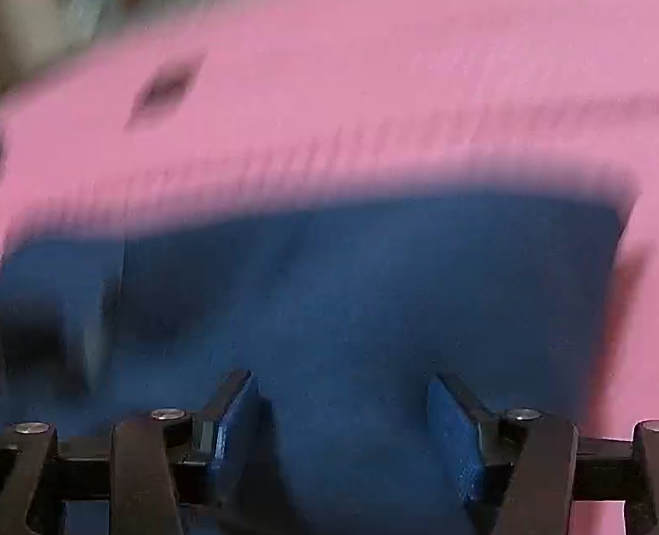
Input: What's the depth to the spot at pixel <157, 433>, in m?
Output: It's 0.093 metres away.
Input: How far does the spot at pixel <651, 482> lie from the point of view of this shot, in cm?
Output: Approximately 7.2 centimetres.
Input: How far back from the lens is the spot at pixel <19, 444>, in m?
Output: Looks like 0.083 metres.
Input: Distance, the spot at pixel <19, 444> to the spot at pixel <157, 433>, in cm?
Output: Around 2.2 centimetres, point to point.
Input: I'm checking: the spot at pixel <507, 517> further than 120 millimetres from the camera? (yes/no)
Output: no
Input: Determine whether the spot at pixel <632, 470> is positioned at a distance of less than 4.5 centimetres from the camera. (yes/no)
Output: no
